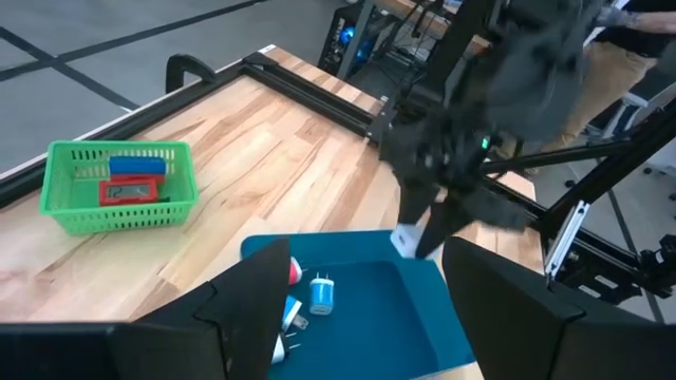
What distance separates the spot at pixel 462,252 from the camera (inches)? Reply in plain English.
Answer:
In this image, the depth of the spot at pixel 462,252 is roughly 3.7 inches.
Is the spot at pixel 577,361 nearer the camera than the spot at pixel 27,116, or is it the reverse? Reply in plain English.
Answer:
Comparing the spot at pixel 577,361 and the spot at pixel 27,116, the smaller distance from the camera belongs to the spot at pixel 577,361.
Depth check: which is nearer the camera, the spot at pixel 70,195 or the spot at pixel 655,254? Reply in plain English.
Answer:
Comparing the spot at pixel 70,195 and the spot at pixel 655,254, the smaller distance from the camera belongs to the spot at pixel 70,195.
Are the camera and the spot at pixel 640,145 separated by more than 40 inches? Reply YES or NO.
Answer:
NO
